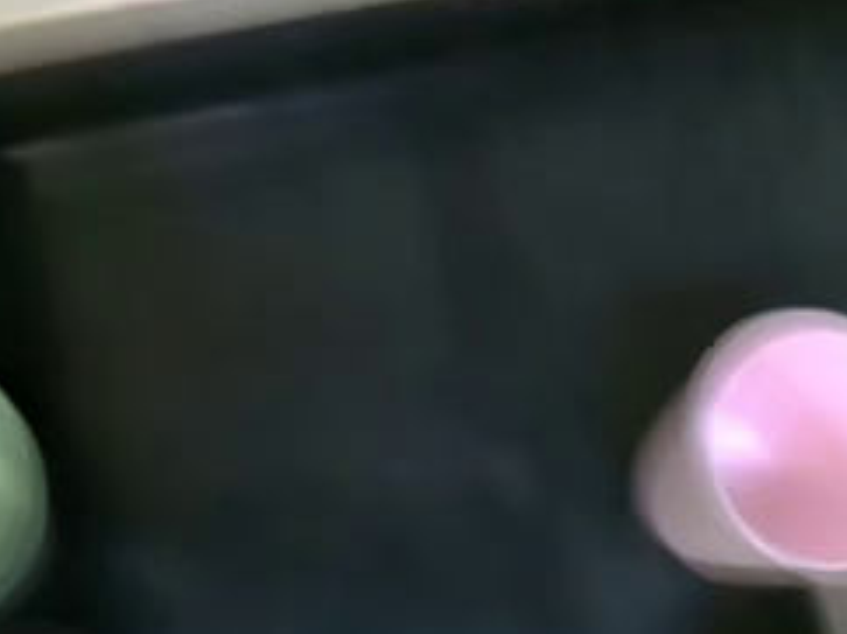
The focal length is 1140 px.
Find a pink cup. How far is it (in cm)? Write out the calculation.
Position in the image: (792, 467)
Edge pixels: (798, 309), (798, 579)
Apparent span = 579 - 309 = 270 px
Actual span ≈ 8.3 cm
Distance from the camera = focal length · actual span / apparent span = 1140 · 8.3 / 270 = 35.0 cm
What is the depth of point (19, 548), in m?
0.320
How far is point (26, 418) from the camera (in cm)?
39.5
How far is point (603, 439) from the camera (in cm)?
42.3
